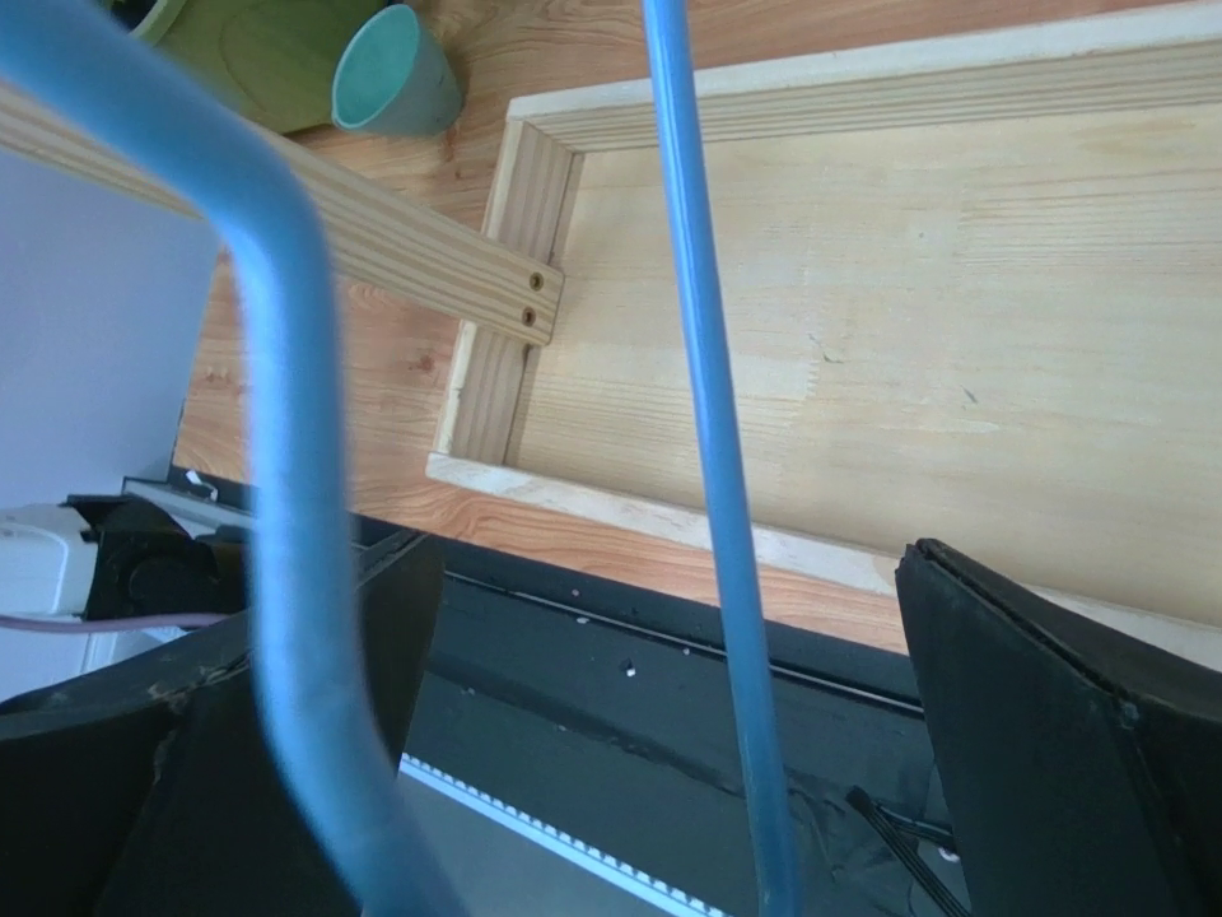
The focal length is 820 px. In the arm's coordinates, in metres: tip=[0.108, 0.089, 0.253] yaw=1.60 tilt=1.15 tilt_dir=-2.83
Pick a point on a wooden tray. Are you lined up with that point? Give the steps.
Wooden tray: at (1104, 237)
Going straight down, the gripper lands at: (978, 584)
Offset right in the picture ≈ 0.062 m
Offset up in the picture ≈ 0.142 m
Picture right, in the arm's axes = (cos(yaw), sin(yaw)) = (cos(1.60), sin(1.60)) = (-0.029, 1.000)
Picture up, in the arm's axes = (-sin(yaw), cos(yaw)) = (-1.000, -0.029)
Move = offset right × picture right + offset up × picture up = 0.062 × (-0.029, 1.000) + 0.142 × (-1.000, -0.029) = (-0.144, 0.058) m
Goal = tip + move = (0.108, 0.089) + (-0.144, 0.058) = (-0.036, 0.147) m
Distance to move = √((-0.144)² + 0.058²) = 0.155 m
Lined up (within 0.02 m)? 0.155 ≥ 0.02, so no
